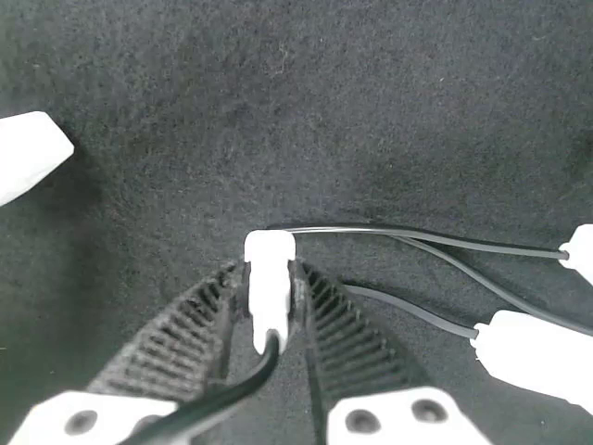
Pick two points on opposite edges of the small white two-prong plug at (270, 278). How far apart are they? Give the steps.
Actual size ~ 3.1 cm
Edges: (270, 230), (270, 329)
Size in pixels = 329 - 230 = 99 px
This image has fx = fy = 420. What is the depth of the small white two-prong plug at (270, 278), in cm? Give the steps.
Depth = focal length * actual size / size in pixels = 420 * 3.1 / 99 = 13.2 cm
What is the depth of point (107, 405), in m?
0.076
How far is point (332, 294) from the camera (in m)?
0.112
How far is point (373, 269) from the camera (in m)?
0.198
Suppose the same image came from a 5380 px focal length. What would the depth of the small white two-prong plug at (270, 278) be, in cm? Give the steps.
Depth = focal length * actual size / size in pixels = 5380 * 3.1 / 99 = 168.5 cm
